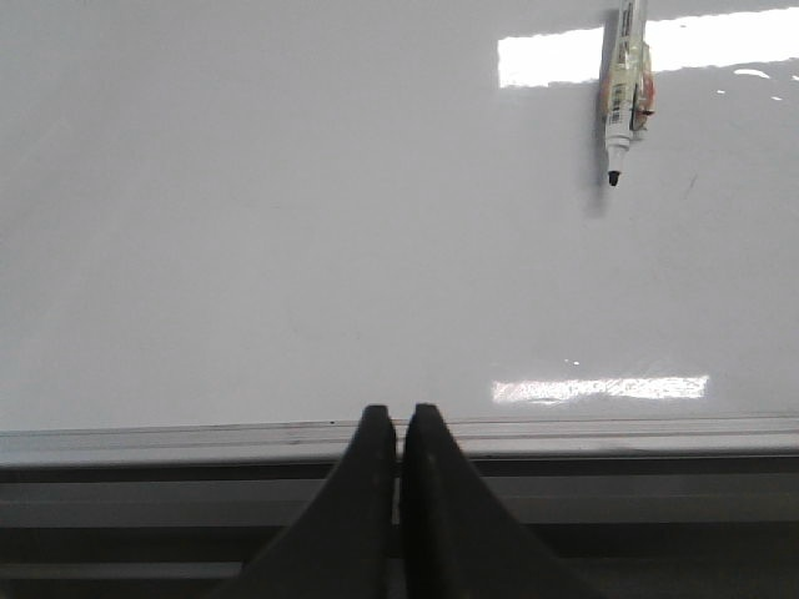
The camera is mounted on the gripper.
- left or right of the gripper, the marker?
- right
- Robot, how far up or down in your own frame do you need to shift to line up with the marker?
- up 4.9 centimeters
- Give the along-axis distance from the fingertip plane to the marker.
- 25.4 centimeters
